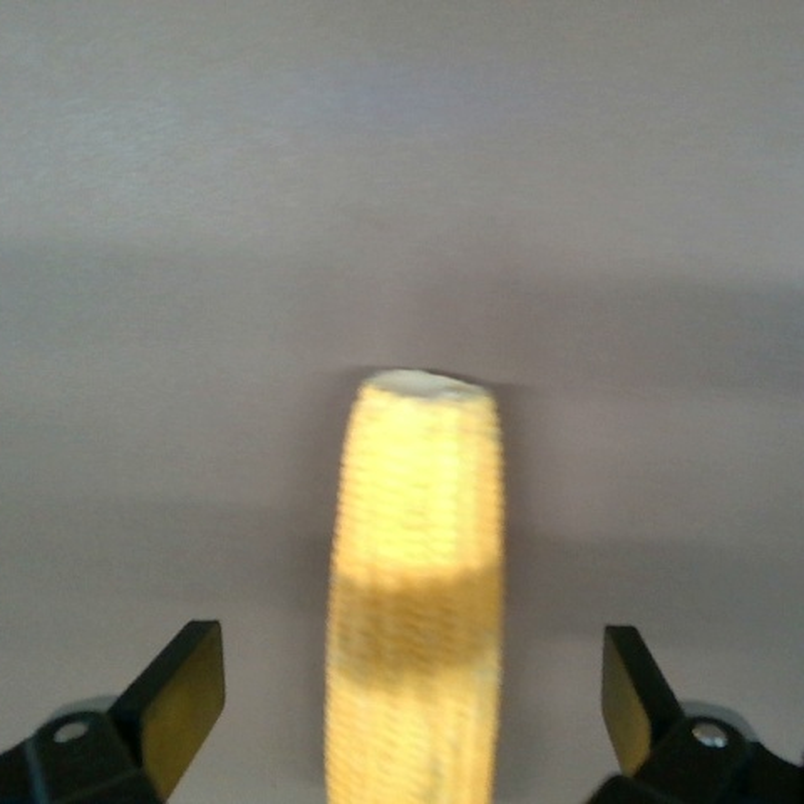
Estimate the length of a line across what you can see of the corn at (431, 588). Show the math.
Physical span ≈ 4.5 cm
Edge pixels: (330, 587), (500, 590)
Span in pixels = √((500 − 330)² + (590 − 587)²) = 170 px
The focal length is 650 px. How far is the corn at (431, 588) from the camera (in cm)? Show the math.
Distance = focal length × physical span ÷ span in pixels = 650 × 4.5 ÷ 170 = 17.2 cm
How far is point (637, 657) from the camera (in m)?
0.13
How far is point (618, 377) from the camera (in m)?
0.19
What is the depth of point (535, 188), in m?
0.17
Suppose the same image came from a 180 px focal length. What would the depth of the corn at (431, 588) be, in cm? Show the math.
Distance = focal length × physical span ÷ span in pixels = 180 × 4.5 ÷ 170 = 4.8 cm
